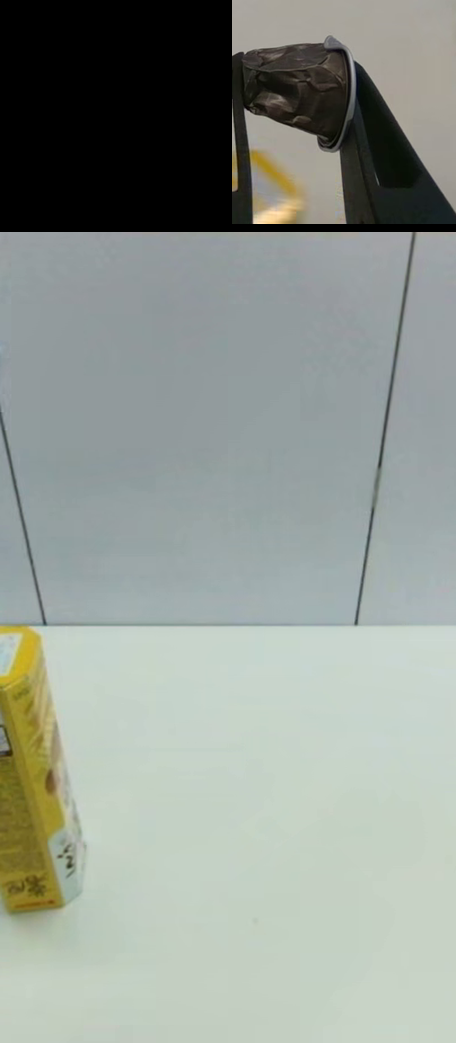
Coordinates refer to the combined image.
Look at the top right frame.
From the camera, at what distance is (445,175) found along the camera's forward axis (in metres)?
0.494

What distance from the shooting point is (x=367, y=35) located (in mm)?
576

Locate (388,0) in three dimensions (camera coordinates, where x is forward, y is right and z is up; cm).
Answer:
(60.4, 6.4, 16.8)

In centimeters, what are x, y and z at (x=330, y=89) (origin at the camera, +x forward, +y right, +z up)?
(10.1, -0.4, 0.6)

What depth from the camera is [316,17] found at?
58.8cm

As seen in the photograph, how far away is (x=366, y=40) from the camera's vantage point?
1.876 feet

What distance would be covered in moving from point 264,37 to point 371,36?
0.155m

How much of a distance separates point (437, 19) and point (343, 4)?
0.135m

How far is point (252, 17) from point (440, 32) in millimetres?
273

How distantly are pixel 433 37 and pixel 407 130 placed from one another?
14.6 centimetres

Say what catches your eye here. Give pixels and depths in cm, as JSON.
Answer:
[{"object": "coffee capsule", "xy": [299, 91], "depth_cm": 10.1}]

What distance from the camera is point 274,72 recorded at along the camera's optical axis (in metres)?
0.101

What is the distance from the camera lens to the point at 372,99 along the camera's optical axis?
0.326ft

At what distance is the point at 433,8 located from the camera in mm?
598

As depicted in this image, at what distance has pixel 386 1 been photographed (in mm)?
602
